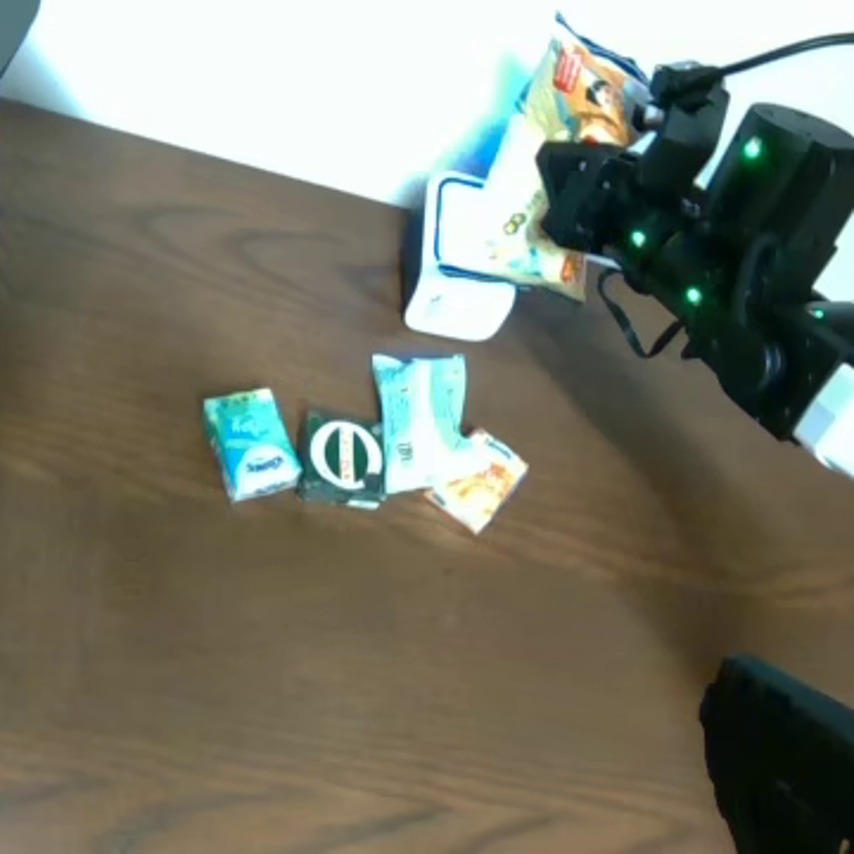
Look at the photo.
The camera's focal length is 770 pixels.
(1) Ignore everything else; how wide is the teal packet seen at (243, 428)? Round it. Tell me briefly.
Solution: Measured across, the teal packet seen at (243, 428) comes to 0.05 metres.
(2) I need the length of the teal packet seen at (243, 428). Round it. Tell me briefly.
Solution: Tip to tip, the teal packet seen at (243, 428) measures about 0.08 metres.
